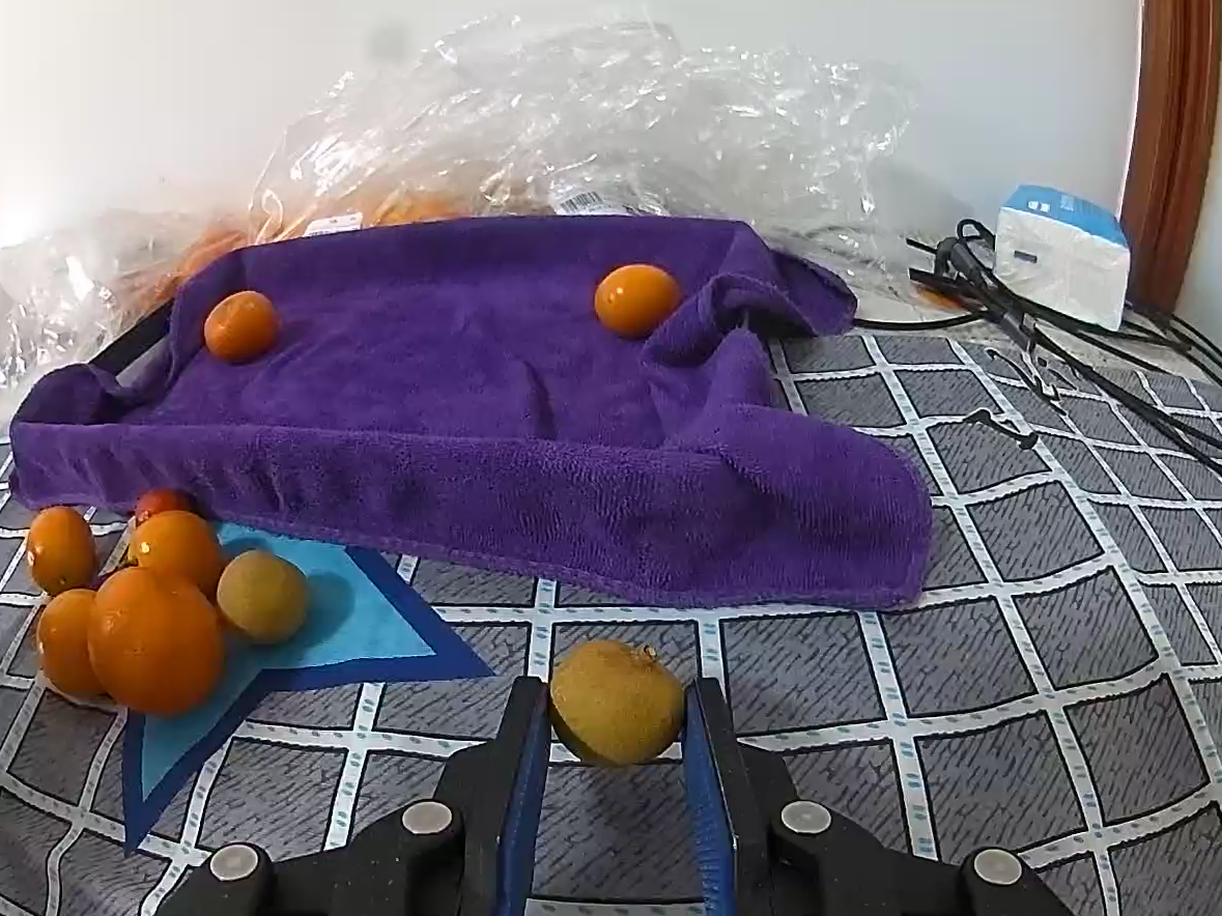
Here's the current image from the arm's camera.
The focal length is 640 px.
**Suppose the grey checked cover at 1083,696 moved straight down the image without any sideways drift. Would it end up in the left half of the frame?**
no

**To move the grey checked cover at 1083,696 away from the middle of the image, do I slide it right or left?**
right

